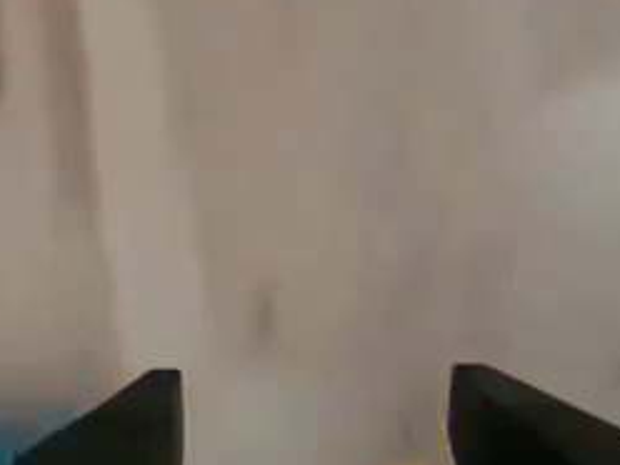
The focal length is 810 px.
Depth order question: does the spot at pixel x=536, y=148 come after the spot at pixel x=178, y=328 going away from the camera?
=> No
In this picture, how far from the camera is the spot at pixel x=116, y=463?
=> ~0.074 m
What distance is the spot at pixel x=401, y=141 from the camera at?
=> ~0.295 m
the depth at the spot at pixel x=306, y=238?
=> ~0.309 m
